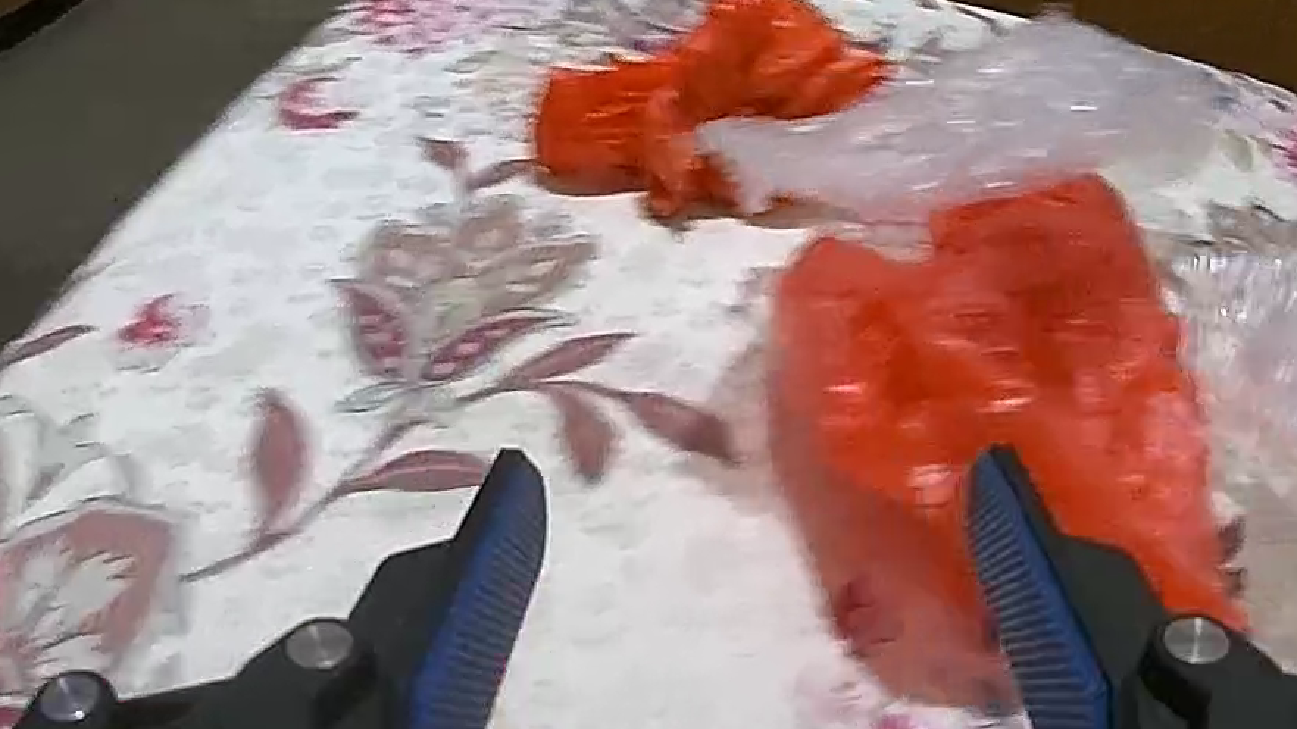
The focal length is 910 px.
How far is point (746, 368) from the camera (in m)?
0.241
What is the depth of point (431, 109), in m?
0.319
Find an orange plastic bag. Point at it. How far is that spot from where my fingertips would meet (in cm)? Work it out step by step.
Where the fingertips would meet: pixel (756, 483), depth: about 13.1 cm
Orange plastic bag: pixel (760, 55), depth: about 27.6 cm
Forward = object depth - fingertip depth = 27.6 - 13.1 = 14.5 cm
Right of the fingertips: about 0.1 cm
Down from the fingertips: about -9.5 cm
Straight-line distance = sqrt(forward^2 + right^2 + down^2) = sqrt(14.5^2 + 0.1^2 + (-9.5)^2) = 17.3 cm
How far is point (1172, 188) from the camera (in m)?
0.360
